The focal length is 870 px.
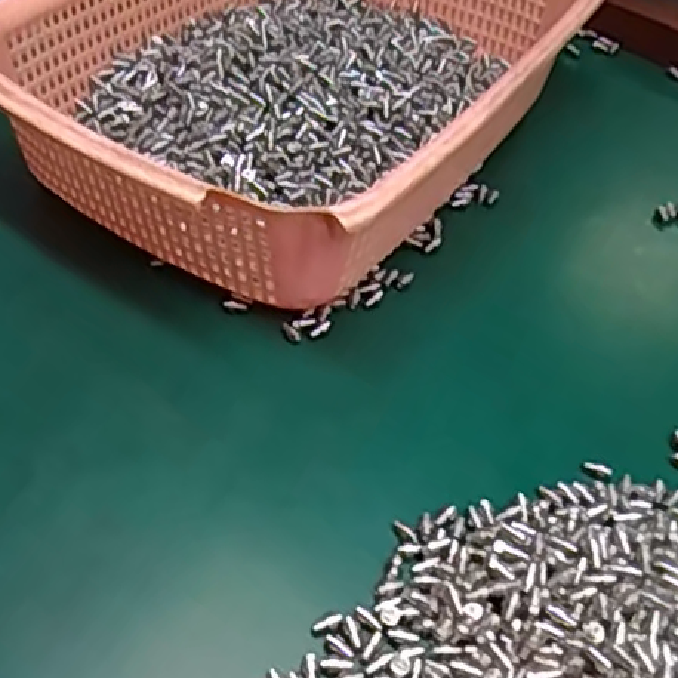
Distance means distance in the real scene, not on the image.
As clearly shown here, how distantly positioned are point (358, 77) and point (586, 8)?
0.373 ft

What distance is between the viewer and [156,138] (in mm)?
403

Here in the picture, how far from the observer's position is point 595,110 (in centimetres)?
50.4

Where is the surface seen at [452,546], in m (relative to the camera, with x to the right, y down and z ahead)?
(0.038, 0.069, 0.292)

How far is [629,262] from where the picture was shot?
0.413 m

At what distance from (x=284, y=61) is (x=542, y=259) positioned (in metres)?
0.162

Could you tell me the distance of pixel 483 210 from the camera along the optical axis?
0.429m

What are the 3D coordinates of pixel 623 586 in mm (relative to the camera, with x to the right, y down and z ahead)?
(89, 78, 276)

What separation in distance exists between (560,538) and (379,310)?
0.128 meters

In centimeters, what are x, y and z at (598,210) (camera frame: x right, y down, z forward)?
(13.0, -6.4, 43.8)

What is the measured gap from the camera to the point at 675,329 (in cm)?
38.3

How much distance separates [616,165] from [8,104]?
0.305 m

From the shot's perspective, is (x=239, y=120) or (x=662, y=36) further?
(x=662, y=36)

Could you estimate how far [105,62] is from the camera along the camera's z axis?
438mm

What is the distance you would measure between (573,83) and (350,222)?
0.286 meters

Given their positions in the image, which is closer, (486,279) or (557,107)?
(486,279)

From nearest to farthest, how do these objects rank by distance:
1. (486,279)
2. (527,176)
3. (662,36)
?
(486,279), (527,176), (662,36)

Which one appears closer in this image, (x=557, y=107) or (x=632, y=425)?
(x=632, y=425)

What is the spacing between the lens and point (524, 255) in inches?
16.15

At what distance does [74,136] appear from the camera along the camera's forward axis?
315 mm

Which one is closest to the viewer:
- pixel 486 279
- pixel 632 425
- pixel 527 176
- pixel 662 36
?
pixel 632 425

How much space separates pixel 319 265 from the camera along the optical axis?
1.121ft

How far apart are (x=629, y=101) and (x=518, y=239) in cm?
15.7
